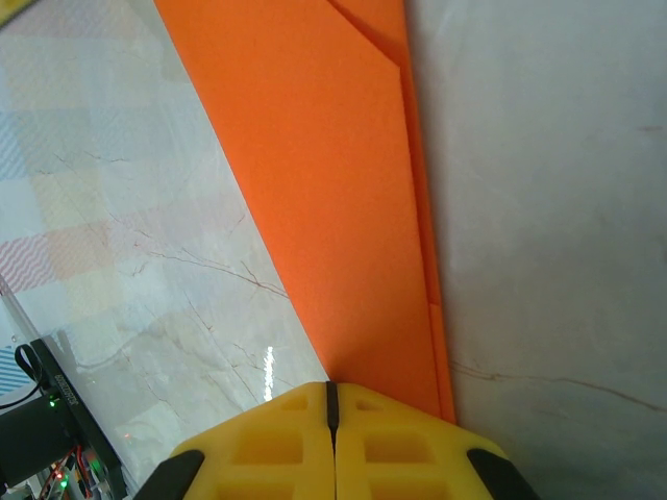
Operator: How do I reposition the tool tip sideways and up or down so it's aimed at the paper at (323, 177)? Answer in a sentence.
Robot: Aligning the claw with the paper at (323, 177) in the end effector's frame takes 0.002 m to the left and 0.052 m up.
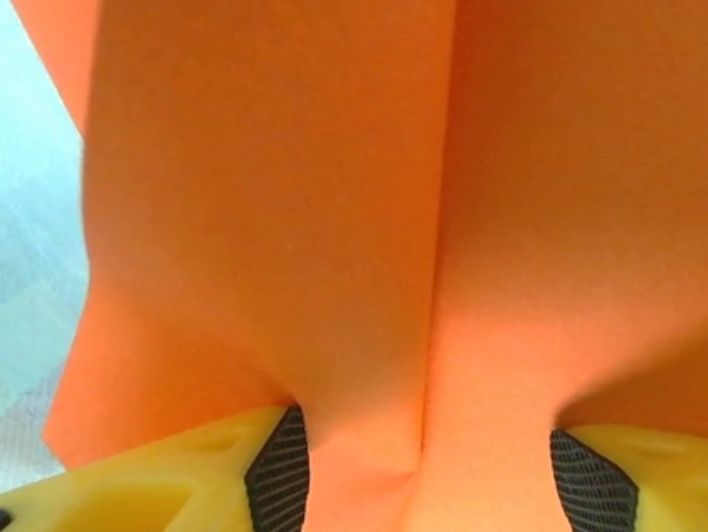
Operator: How do I reposition the tool tip sideways and up or down so it's aimed at the paper at (493, 86)? Answer in a sentence.
Robot: Aligning the claw with the paper at (493, 86) in the end effector's frame takes 0.004 m to the right and 0.055 m up.
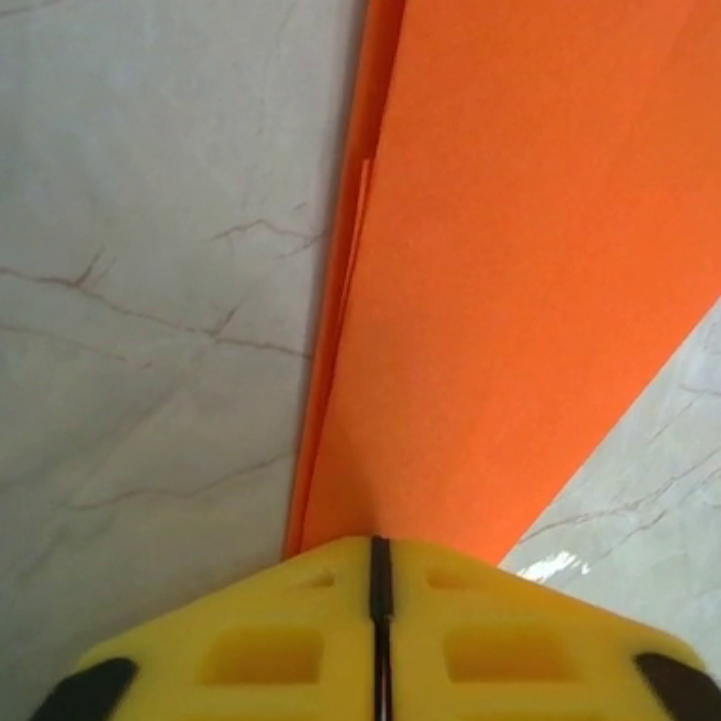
Operator: How do I reposition the tool tip sideways and up or down so it's aimed at the paper at (575, 183)? Answer in a sentence.
Robot: Aligning the claw with the paper at (575, 183) in the end effector's frame takes 0.026 m to the right and 0.042 m up.
